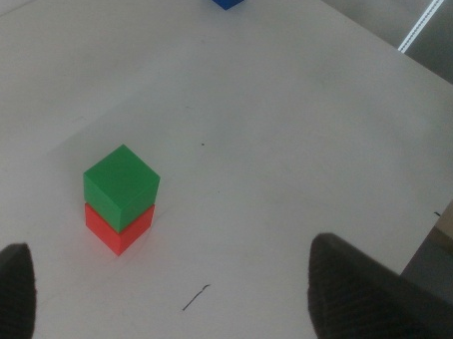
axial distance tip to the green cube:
264 millimeters.
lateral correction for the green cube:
Left 38 millimeters.
